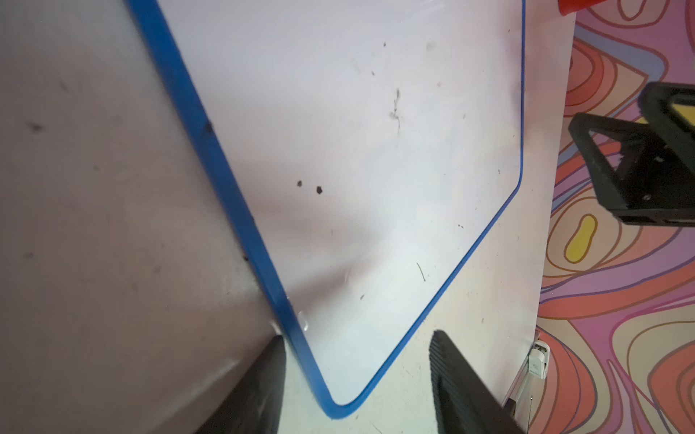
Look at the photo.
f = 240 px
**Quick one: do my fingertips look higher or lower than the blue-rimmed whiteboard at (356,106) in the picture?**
lower

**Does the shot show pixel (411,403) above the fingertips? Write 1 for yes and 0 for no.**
0

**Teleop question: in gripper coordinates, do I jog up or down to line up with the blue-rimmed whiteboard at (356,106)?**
up

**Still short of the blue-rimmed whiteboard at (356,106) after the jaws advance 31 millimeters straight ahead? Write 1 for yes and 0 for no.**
1

